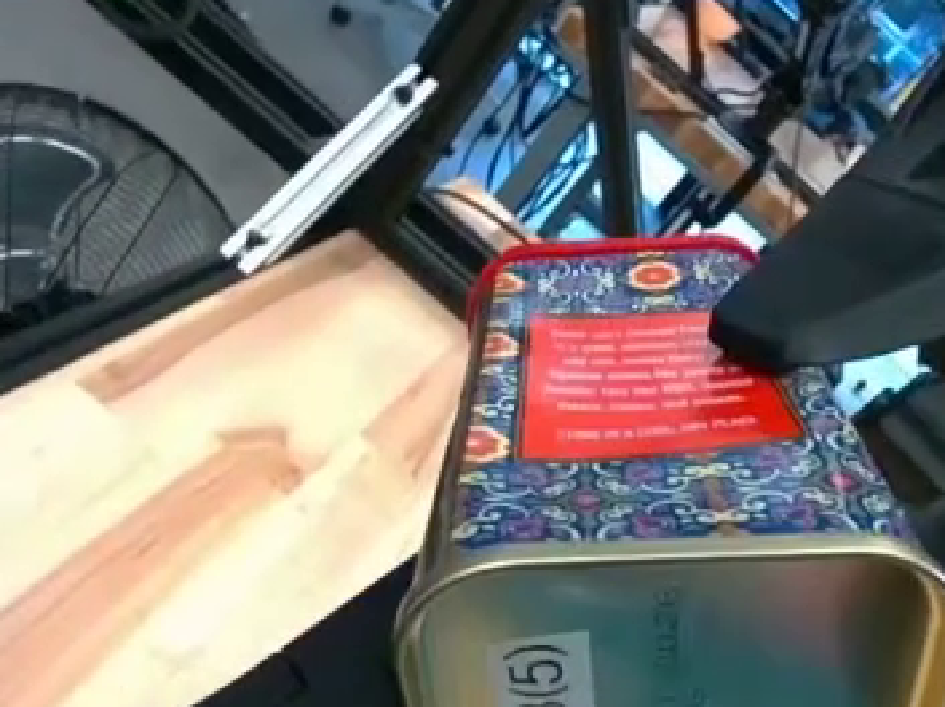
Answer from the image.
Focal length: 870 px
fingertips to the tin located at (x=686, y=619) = 1.5 in
